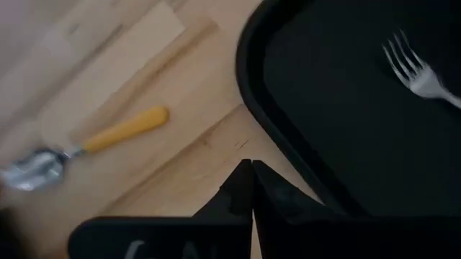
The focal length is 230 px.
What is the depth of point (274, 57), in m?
0.209
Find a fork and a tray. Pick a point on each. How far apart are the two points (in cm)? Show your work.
Fork: pixel (416, 75), depth ≈ 18.6 cm
Tray: pixel (367, 139), depth ≈ 19.6 cm
Difference in the image plane ≈ 6.2 cm
Depth difference = 19.6 - 18.6 = 1.0 cm
Total distance = √(difference in the image plane² + depth difference²) = √(6.2² + 1.0²) = 6.3 cm
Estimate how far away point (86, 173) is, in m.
0.248
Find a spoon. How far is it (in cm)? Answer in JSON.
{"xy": [36, 172], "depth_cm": 24.6}
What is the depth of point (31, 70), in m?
0.260
